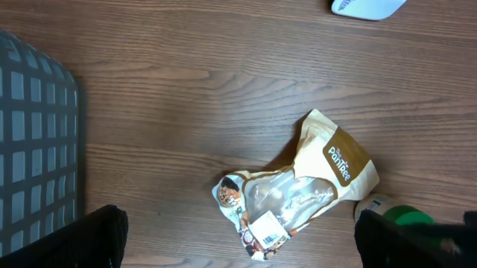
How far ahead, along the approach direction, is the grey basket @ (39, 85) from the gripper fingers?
The grey basket @ (39, 85) is 16.0 cm ahead.
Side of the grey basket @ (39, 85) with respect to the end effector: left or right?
Left.
